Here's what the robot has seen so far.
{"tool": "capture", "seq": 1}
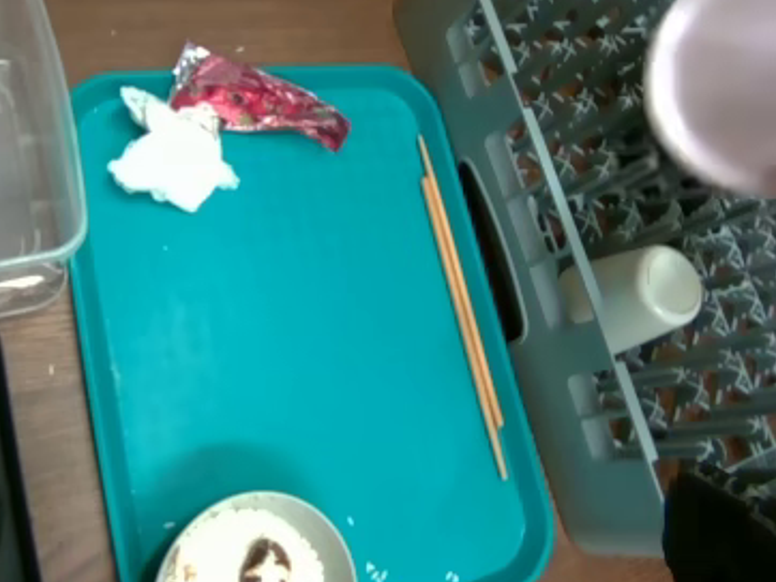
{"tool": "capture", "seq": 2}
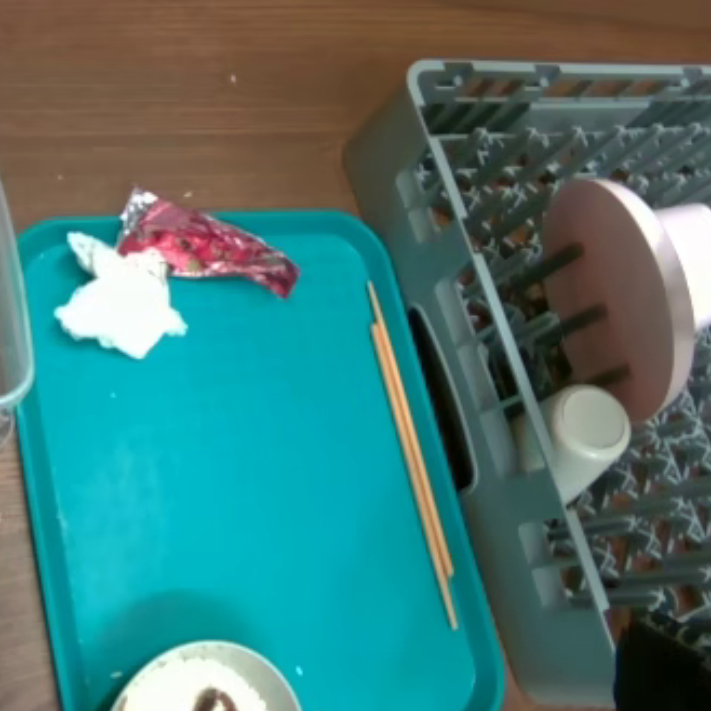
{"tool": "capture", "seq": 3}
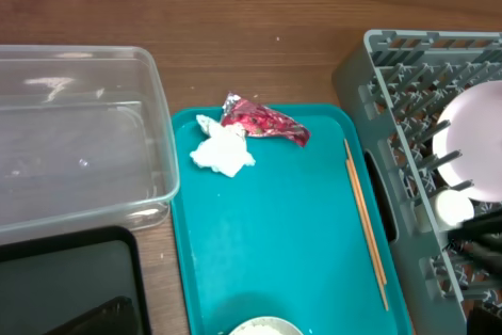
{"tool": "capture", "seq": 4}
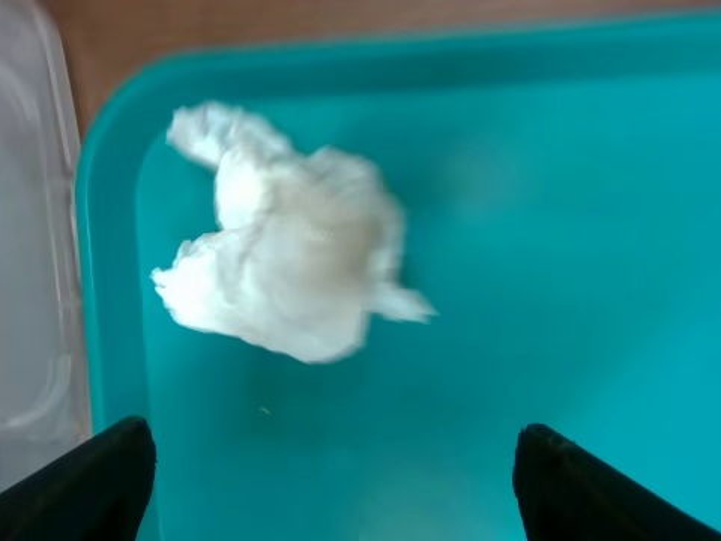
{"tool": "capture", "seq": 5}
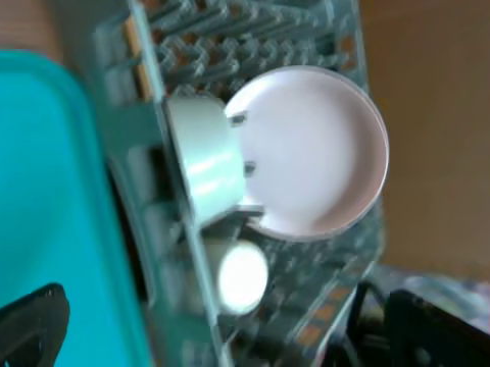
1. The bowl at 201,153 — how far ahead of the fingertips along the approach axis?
roughly 16.9 cm
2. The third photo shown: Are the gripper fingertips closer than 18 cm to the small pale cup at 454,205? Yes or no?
no
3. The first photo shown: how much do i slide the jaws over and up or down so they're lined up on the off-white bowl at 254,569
5.0 cm left, 29.0 cm down
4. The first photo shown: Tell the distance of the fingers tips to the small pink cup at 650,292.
roughly 43.7 cm
